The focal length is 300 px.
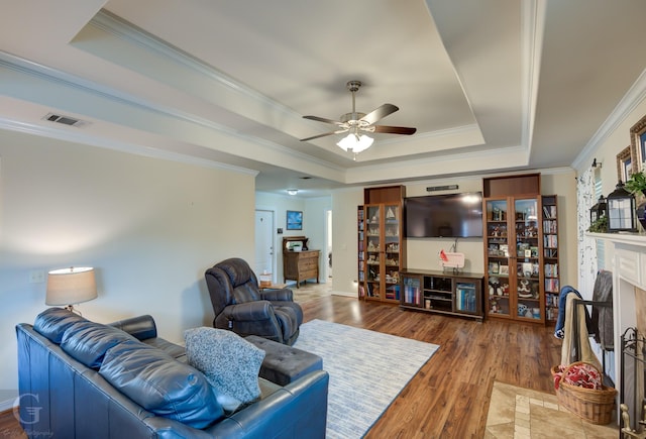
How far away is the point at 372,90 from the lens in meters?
3.15

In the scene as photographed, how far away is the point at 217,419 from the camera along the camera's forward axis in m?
1.28

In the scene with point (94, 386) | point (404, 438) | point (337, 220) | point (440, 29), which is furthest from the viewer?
point (337, 220)

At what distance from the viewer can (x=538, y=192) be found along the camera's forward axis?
473cm

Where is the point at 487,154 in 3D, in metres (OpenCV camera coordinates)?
(2.56, -1.01, 4.73)

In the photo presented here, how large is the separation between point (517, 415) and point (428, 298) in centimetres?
295

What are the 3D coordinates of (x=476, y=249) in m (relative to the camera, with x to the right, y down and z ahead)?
(2.71, 0.53, 5.34)

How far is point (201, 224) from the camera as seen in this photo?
163 inches

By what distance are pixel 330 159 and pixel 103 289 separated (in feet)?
11.7

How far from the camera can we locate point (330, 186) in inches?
254

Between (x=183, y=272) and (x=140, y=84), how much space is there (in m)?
2.39

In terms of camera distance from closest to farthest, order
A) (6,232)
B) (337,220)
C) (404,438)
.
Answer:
(404,438), (6,232), (337,220)

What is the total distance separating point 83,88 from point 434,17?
2686 millimetres

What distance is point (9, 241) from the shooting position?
8.47 ft

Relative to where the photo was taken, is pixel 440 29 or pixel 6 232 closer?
pixel 440 29

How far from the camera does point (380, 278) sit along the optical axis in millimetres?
6133

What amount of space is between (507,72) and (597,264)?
2451 millimetres

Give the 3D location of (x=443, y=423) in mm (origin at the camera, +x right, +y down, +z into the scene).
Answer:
(929, 1571, 2336)

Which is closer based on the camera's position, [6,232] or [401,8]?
[401,8]

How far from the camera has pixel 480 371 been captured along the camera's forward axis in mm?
3141

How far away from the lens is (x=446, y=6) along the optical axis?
5.10 feet

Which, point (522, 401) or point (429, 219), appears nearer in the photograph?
point (522, 401)

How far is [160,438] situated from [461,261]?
5.01 metres
